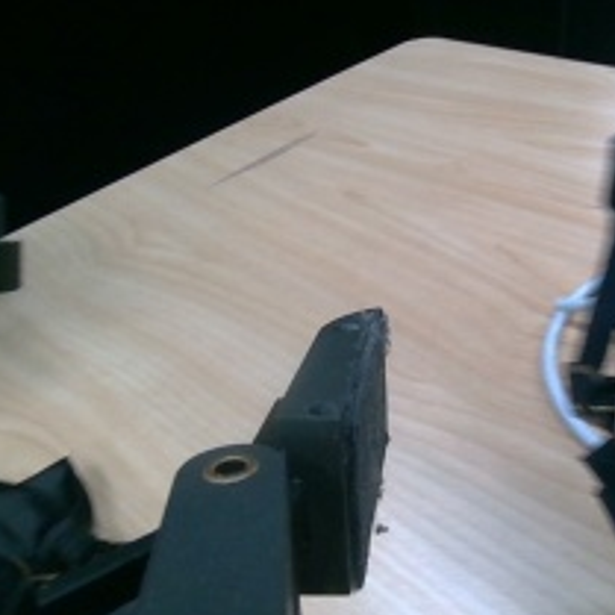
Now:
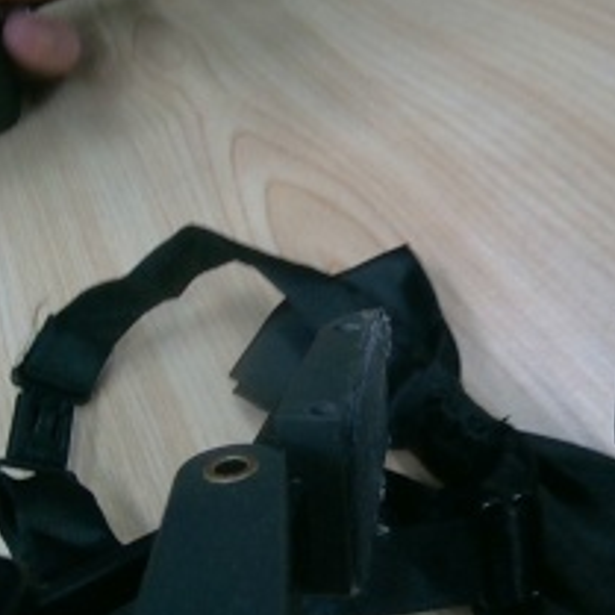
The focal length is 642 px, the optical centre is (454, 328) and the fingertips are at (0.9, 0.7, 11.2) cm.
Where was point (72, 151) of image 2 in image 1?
out of view
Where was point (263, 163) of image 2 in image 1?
out of view
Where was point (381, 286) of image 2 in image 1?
[48, 486]
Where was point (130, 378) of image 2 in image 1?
out of view
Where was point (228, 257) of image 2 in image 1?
out of view
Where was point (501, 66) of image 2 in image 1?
[152, 331]
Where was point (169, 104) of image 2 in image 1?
out of view
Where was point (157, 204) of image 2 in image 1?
out of view
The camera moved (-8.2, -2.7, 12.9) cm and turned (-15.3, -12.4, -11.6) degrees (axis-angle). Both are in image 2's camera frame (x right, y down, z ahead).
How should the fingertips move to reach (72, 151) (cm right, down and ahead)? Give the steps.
Match in image 1: out of view, so can't triangulate
Depth by eye ≈ 20.3 cm
Right of the camera ≈ -12.2 cm
Down from the camera ≈ -5.7 cm
Offset = (right, down, depth) - fingertips = (-12.2, -5.7, 20.3) - (0.9, 0.7, 11.2) = (-13.1, -6.4, 9.1) cm
Between the fingers? no
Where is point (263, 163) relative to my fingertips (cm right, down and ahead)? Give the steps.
Match in image 1: out of view, so can't triangulate
Depth by eye ≈ 18.5 cm
Right of the camera = (x - centre x) × depth / focal length = (263 - 454) × 18.5 / 642 = -5.5 cm
Down from the camera = (y - centre y) × depth / focal length = (163 - 328) × 18.5 / 642 = -4.8 cm
Offset = (right, down, depth) - fingertips = (-5.5, -4.8, 18.5) - (0.9, 0.7, 11.2) = (-6.4, -5.5, 7.3) cm
Between the fingers? no
